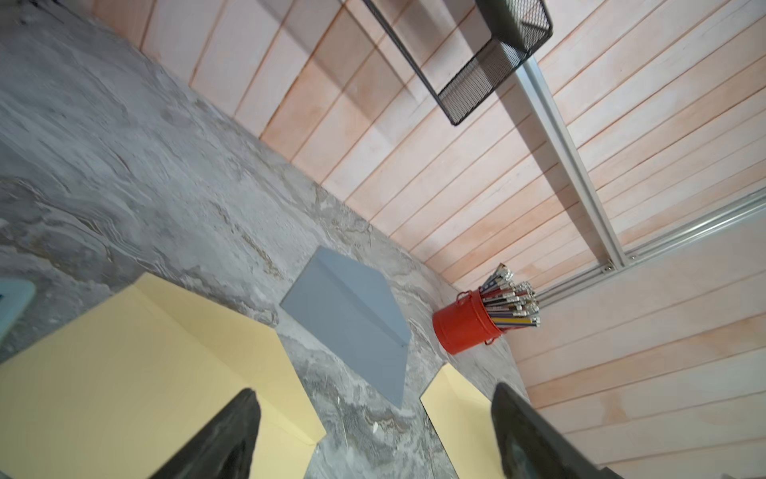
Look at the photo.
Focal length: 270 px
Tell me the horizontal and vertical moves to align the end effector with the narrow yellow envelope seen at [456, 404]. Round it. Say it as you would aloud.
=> five inches right, fourteen inches down
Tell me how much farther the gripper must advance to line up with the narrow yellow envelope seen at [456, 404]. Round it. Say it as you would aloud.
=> nine inches
